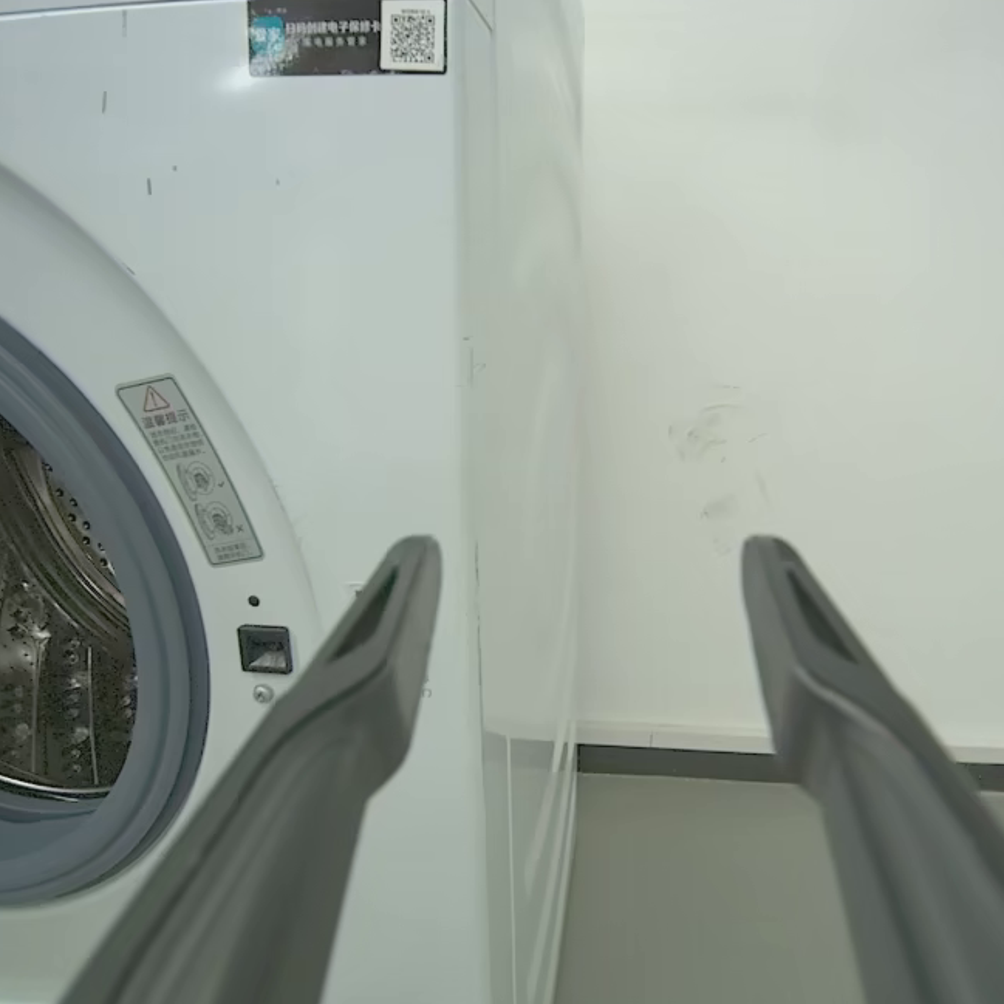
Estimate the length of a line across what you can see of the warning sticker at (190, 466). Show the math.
True size ≈ 8.1 cm
Edges: (144, 383), (242, 560)
Size in the image = sqrt((242 - 144)^2 + (560 - 383)^2) = 202 px
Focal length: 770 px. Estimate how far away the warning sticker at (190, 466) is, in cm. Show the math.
Depth = focal length * true size / size in the image = 770 * 8.1 / 202 = 30.9 cm
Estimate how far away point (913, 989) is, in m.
0.06
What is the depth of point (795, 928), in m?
0.79
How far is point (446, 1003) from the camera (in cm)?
36.7
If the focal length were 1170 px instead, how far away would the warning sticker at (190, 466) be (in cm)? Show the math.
Depth = focal length * true size / size in the image = 1170 * 8.1 / 202 = 46.9 cm
